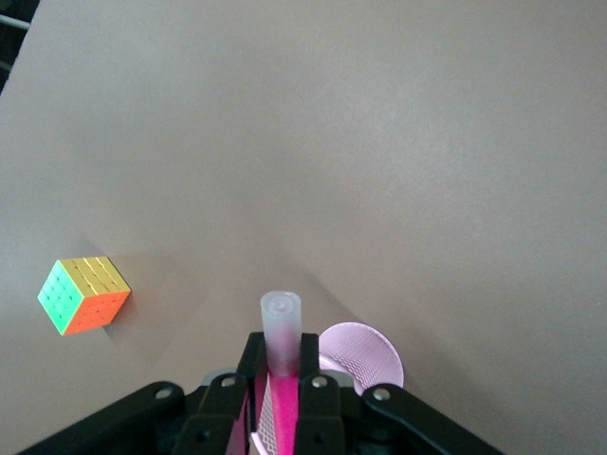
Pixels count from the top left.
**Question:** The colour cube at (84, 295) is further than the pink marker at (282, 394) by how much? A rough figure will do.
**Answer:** Around 222mm deeper.

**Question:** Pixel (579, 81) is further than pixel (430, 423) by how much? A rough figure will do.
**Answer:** Around 147mm deeper.

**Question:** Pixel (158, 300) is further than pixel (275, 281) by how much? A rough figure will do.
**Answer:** Around 65mm deeper.

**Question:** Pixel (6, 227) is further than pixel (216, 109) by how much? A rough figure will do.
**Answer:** Around 170mm deeper.

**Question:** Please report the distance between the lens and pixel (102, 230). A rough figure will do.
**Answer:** 451mm, roughly.

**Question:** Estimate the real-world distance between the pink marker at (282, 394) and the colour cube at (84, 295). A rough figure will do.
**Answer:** 313mm

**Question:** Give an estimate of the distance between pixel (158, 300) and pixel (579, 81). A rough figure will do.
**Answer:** The distance is about 425mm.

